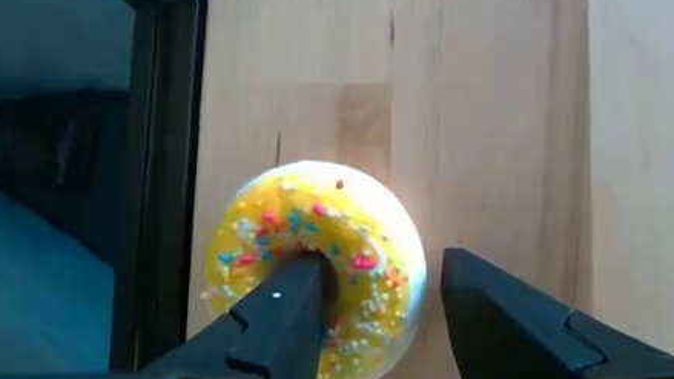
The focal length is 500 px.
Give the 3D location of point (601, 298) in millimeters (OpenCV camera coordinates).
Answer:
(54, 22, 100)

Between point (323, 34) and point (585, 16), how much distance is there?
5.9 cm

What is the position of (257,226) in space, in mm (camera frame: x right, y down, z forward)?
(-16, 7, 98)

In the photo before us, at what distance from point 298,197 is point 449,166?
3.6cm

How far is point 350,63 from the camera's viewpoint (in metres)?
0.117

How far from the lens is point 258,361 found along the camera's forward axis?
6.1 cm

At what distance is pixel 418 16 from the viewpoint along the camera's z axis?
11.4cm

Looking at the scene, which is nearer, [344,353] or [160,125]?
[344,353]

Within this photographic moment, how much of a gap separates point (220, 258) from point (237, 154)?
0.031 m

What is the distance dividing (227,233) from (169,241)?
0.083ft

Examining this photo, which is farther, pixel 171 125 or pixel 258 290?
pixel 171 125

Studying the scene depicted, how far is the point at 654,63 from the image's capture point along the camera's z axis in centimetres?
10.1

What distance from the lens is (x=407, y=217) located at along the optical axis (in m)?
0.111

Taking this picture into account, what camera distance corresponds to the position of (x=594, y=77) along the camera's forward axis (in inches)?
4.08

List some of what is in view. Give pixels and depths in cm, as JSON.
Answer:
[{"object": "black frame rail", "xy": [158, 135], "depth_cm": 12.3}]

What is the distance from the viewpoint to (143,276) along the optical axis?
0.386ft

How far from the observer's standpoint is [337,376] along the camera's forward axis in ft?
0.321
